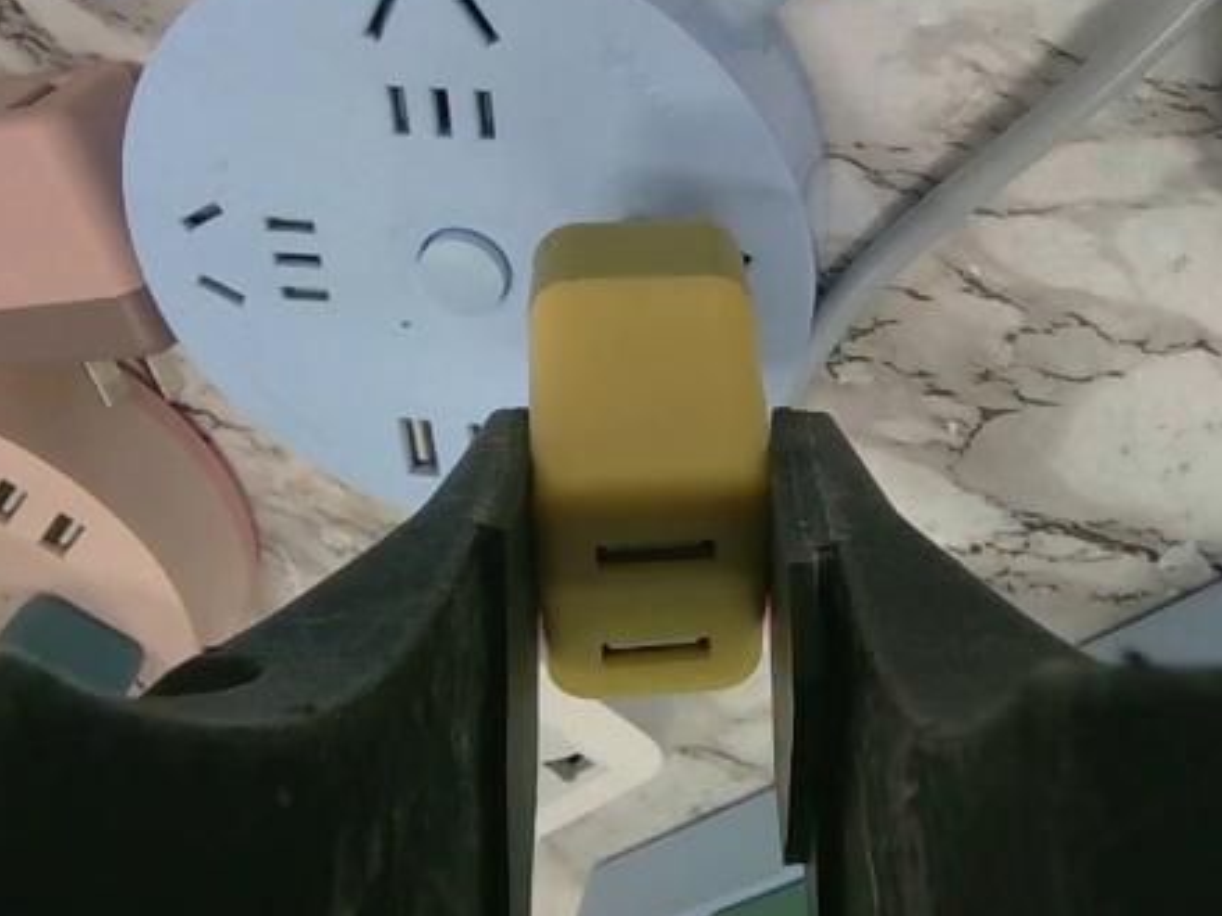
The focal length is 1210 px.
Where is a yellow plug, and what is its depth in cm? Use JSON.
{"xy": [647, 399], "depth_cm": 13.5}
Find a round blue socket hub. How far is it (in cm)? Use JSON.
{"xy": [460, 79], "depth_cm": 16.6}
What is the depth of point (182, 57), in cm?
16.9
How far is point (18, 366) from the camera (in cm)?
21.1
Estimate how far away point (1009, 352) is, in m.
0.217
